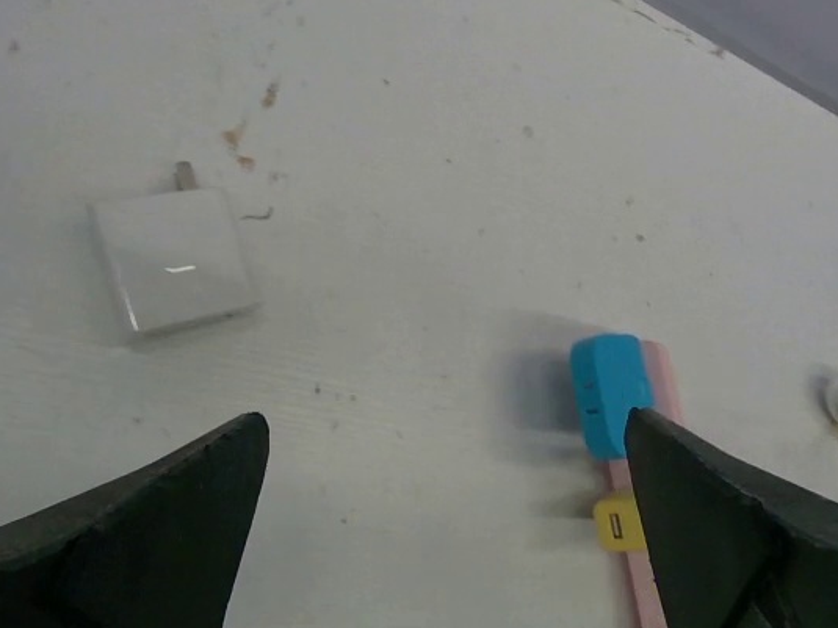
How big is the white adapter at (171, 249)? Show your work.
True span ≈ 5.8 cm
Endpoints: (155, 197), (194, 322)
Span in the image = √((194 − 155)² + (322 − 197)²) = 131 px
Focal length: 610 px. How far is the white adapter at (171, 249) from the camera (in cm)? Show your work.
Depth = focal length × true span / span in the image = 610 × 5.8 / 131 = 27.0 cm
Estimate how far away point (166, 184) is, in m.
0.281
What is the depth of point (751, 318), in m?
0.470
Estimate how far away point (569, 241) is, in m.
0.395
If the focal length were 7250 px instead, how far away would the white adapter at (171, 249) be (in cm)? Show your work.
Depth = focal length × true span / span in the image = 7250 × 5.8 / 131 = 321.0 cm
